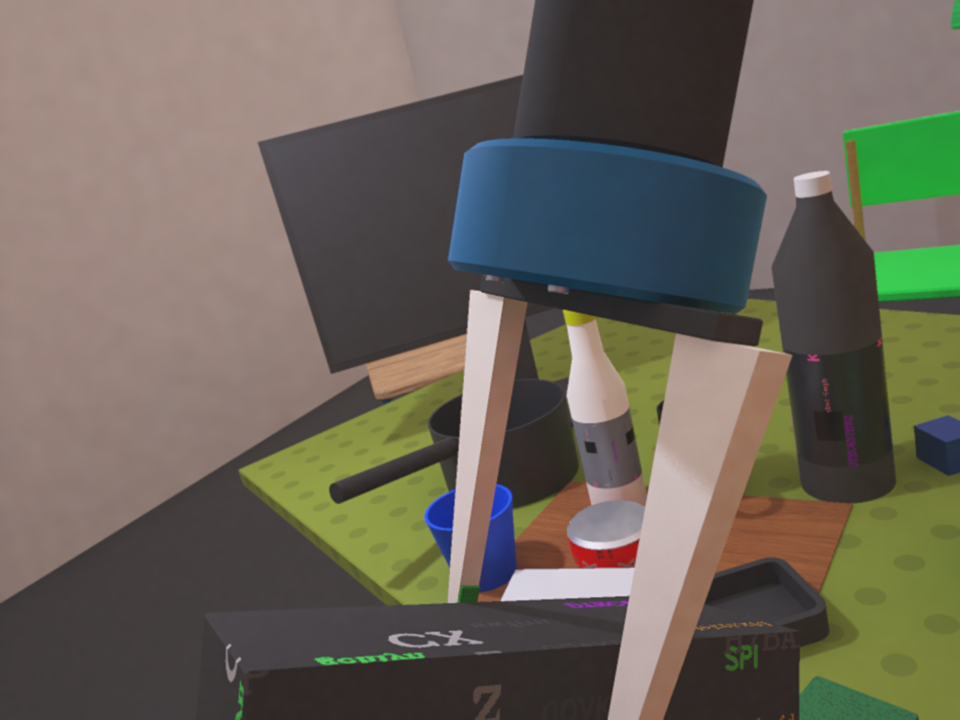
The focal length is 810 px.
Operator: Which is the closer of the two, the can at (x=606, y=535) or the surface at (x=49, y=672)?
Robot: can at (x=606, y=535)
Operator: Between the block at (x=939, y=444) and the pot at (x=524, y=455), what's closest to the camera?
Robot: block
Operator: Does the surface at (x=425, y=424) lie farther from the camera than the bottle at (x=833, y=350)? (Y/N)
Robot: Y
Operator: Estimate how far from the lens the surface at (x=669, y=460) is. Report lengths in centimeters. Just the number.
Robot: 17.6
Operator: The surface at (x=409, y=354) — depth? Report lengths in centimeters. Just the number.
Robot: 275.0
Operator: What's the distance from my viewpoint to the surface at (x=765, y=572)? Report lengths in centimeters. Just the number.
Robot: 68.7
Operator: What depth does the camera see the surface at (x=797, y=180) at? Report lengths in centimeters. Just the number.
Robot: 72.5
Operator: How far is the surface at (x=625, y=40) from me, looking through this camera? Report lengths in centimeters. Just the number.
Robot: 18.3
